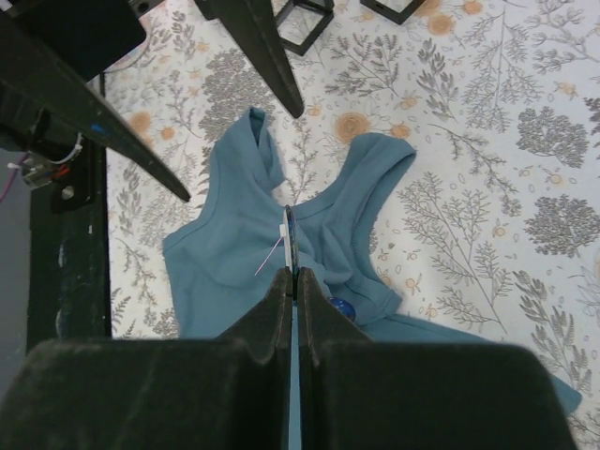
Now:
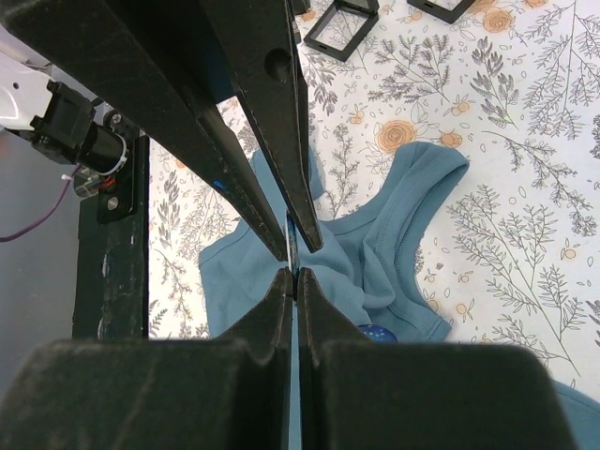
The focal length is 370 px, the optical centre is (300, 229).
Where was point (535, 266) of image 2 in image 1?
[472, 243]
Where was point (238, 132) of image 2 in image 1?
[199, 122]
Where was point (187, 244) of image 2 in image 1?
[150, 231]
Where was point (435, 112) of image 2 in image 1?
[386, 106]
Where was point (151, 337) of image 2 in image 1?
[114, 325]
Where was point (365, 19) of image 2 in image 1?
[321, 16]
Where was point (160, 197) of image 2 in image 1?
[119, 186]
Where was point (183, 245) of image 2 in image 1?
[145, 233]
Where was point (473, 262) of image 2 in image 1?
[420, 242]
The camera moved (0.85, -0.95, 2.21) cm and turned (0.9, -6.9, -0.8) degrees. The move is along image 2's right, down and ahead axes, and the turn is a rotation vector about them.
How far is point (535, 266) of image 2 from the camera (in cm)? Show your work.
In image 1: (472, 243)
Lens distortion: small
Without the rotation = (472, 243) rotated by (-0.9, 6.9, 0.8) degrees = (530, 253)
Shift in y = 253 − 266 = -13 px
Pixels from centre = 253 − 229 = 24 px
Depth = (focal length × move down − pixels from centre × move ahead) / shift = (370 × (-0.95) − 24 × 2.21) / (-13) = (-351.5 − 53.04) / (-13) = -404.54 / (-13) = 31.1 cm
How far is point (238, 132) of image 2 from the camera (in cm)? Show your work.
In image 1: (199, 122)
Lens distortion: small
Without the rotation = (199, 122) rotated by (-0.9, 6.9, 0.8) degrees = (247, 130)
Shift in x = 247 − 238 = 9 px, too small to triangulate
Depth ≈ 47.6 cm
